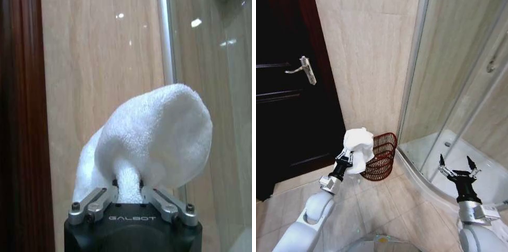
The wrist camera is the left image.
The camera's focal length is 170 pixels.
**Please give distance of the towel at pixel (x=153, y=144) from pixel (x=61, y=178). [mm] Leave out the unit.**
328

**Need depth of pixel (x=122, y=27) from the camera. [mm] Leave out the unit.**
625

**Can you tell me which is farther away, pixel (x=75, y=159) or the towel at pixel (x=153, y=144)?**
pixel (x=75, y=159)

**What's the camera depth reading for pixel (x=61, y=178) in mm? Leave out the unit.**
442

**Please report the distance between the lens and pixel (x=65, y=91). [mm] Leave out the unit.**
468

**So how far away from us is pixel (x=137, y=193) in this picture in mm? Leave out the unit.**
182

